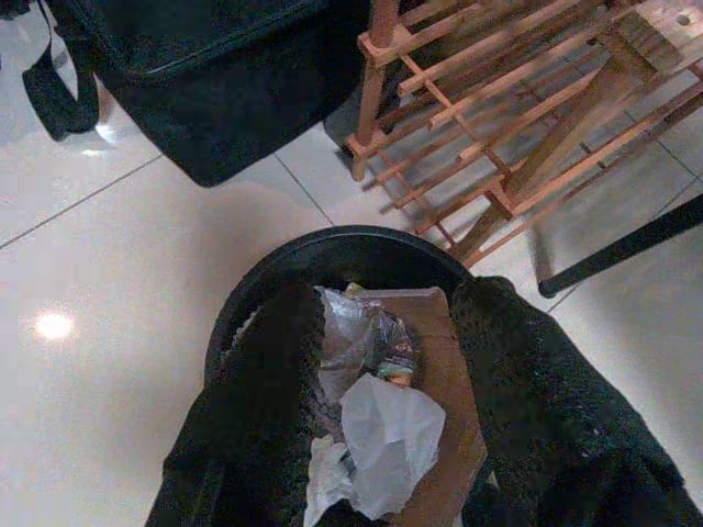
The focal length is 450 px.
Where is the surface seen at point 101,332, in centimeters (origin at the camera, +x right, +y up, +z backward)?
(-31.6, -8.7, -55.5)

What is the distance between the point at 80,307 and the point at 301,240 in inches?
14.28

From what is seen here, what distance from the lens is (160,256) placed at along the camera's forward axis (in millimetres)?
587

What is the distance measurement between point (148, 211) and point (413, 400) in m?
0.459

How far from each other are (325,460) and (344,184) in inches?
16.03

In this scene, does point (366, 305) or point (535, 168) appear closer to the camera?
point (535, 168)

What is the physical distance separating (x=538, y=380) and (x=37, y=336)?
642 millimetres

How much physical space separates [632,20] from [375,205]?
0.443 metres

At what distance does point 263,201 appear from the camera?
2.041 feet

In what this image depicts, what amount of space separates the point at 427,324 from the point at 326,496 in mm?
159

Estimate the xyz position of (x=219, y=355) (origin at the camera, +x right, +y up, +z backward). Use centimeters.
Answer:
(-10.2, -7.0, -33.6)

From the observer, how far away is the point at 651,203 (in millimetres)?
676

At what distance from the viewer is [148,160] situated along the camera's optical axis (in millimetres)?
624

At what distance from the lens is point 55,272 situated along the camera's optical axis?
22.52 inches

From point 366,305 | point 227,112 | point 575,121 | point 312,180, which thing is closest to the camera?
point 575,121

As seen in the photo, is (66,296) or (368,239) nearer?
(368,239)

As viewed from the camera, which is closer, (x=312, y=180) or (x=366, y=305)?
(x=366, y=305)

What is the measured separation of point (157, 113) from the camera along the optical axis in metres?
0.466

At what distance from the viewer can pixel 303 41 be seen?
48.8cm

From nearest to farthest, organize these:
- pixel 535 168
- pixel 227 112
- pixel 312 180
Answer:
pixel 535 168 < pixel 227 112 < pixel 312 180

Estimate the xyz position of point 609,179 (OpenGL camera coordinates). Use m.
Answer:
(0.394, 0.129, -0.686)

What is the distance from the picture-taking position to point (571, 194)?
581mm

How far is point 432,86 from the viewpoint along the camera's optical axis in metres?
0.393
